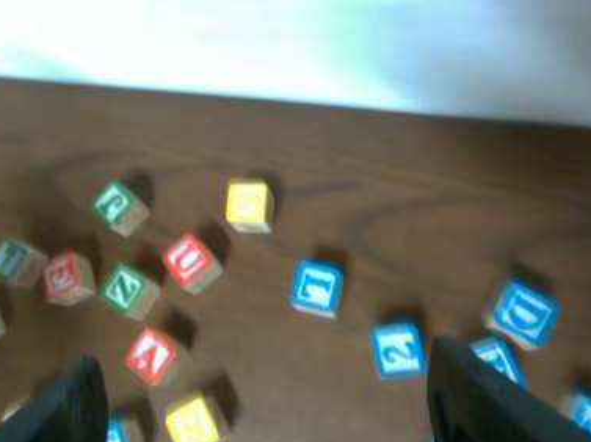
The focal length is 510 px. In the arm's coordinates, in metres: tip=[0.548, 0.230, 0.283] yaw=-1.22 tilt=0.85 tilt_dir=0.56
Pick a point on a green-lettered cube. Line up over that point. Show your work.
Green-lettered cube: at (132, 290)
Going straight down, the gripper lands at: (343, 410)
Gap right in the picture ≈ -0.151 m
Gap up in the picture ≈ 0.082 m
Picture right, in the arm's axes = (cos(yaw), sin(yaw)) = (cos(-1.22), sin(-1.22)) = (0.344, -0.939)
Picture up, in the arm's axes = (-sin(yaw), cos(yaw)) = (0.939, 0.344)
Move = gap right × picture right + gap up × picture up = -0.151 × (0.344, -0.939) + 0.082 × (0.939, 0.344) = (0.025, 0.170) m
Target = tip + move = (0.548, 0.230) + (0.025, 0.170) = (0.573, 0.400) m
Length of the move = √(0.025² + 0.170²) = 0.172 m
Lined up already (within 0.02 m)? 0.172 ≥ 0.02, so no
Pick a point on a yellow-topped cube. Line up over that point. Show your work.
Yellow-topped cube: at (250, 196)
Going straight down, the gripper lands at: (343, 410)
Gap right in the picture ≈ -0.059 m
Gap up in the picture ≈ 0.149 m
Picture right, in the arm's axes = (cos(yaw), sin(yaw)) = (cos(-1.22), sin(-1.22)) = (0.344, -0.939)
Picture up, in the arm's axes = (-sin(yaw), cos(yaw)) = (0.939, 0.344)
Move = gap right × picture right + gap up × picture up = -0.059 × (0.344, -0.939) + 0.149 × (0.939, 0.344) = (0.120, 0.107) m
Target = tip + move = (0.548, 0.230) + (0.120, 0.107) = (0.668, 0.337) m
Length of the move = √(0.120² + 0.107²) = 0.161 m
Lined up already (within 0.02 m)? 0.161 ≥ 0.02, so no
